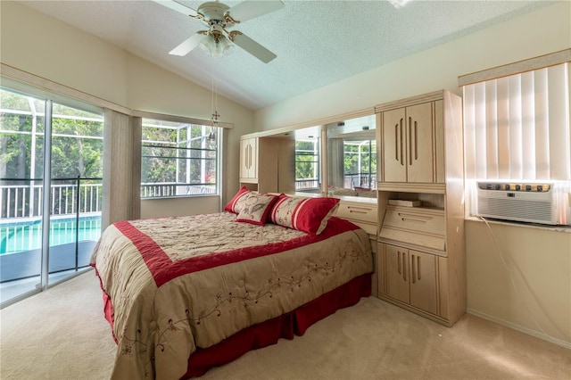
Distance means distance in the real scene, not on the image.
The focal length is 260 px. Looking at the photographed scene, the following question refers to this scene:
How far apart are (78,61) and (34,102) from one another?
704 millimetres

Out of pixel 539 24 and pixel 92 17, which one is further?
pixel 92 17

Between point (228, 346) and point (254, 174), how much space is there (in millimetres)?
2895

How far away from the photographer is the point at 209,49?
6.54 feet

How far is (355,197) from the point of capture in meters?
3.11

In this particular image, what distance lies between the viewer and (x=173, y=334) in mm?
1355

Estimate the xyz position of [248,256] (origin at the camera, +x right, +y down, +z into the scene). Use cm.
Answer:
(-26, 47, 180)

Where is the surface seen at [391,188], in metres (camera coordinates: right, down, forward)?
(1.01, -0.01, 2.46)

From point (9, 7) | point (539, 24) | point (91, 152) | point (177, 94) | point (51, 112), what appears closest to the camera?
point (539, 24)

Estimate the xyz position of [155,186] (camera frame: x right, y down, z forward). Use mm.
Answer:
(-2066, -50, 4102)

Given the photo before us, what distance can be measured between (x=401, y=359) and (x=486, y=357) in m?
0.59

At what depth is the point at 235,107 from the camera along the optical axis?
4.77m

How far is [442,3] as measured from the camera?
1972 millimetres

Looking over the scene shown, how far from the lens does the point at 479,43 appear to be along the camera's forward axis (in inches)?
87.0

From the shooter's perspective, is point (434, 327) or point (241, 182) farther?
point (241, 182)

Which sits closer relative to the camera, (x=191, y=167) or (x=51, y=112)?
(x=51, y=112)

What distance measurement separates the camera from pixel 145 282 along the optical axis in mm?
1412

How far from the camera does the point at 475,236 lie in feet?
7.50

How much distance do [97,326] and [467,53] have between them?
3.88m

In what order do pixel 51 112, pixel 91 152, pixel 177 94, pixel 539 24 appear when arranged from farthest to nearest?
pixel 177 94 > pixel 91 152 > pixel 51 112 > pixel 539 24

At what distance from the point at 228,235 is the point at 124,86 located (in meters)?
2.93

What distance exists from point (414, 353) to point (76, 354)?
89.9 inches

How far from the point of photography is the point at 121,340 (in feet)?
4.22
